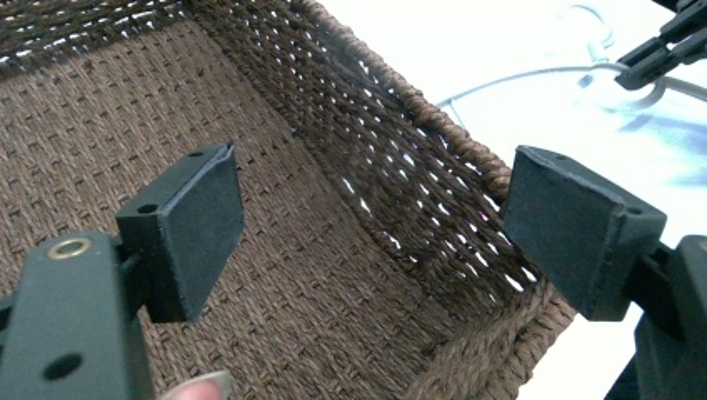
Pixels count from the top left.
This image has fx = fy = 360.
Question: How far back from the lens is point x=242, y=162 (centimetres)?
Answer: Roughly 26.7 cm.

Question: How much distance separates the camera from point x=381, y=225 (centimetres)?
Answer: 24.3 cm or so.

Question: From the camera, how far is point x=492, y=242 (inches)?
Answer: It's roughly 6.4 in from the lens.

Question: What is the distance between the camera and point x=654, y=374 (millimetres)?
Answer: Point x=654, y=374 sits about 65 mm away.

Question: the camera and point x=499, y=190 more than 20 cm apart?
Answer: No.

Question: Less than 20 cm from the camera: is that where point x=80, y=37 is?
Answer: No.

